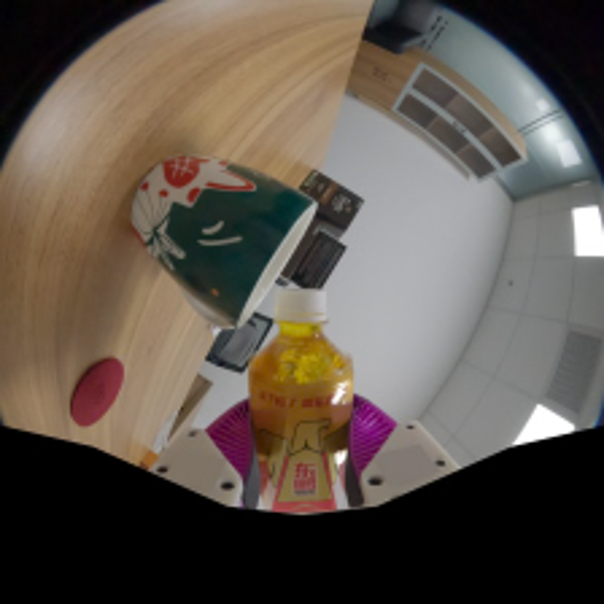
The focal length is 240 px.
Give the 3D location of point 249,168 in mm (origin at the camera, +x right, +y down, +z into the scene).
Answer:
(-30, -73, 113)

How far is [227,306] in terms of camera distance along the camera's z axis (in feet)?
0.349

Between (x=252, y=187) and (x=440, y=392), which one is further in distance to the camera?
(x=440, y=392)

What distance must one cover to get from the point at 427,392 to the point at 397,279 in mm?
1099

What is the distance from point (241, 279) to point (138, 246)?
106 millimetres

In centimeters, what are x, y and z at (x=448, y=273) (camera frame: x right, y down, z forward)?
(120.0, -22.3, 167.0)

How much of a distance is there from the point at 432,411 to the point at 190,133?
2.423 metres

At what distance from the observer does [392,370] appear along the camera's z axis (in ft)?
5.733

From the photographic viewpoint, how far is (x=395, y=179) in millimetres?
1560

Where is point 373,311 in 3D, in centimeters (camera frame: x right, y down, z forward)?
(51.0, 7.8, 166.7)

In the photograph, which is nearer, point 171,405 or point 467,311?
point 171,405

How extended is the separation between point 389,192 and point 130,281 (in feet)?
5.940

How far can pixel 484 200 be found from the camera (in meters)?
1.644

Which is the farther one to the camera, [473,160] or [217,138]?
[473,160]

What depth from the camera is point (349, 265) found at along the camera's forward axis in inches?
63.59

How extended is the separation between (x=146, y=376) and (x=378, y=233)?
5.393 feet

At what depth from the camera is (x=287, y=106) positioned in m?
0.186

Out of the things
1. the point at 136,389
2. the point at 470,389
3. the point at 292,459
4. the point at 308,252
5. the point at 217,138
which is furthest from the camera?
the point at 470,389

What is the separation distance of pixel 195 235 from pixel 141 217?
0.146 ft

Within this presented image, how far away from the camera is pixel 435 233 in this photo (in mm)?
1624

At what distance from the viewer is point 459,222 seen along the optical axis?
1.633 meters

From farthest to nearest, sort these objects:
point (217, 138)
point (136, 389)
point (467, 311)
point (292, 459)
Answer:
point (467, 311) → point (136, 389) → point (217, 138) → point (292, 459)

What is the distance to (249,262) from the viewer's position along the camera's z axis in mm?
97
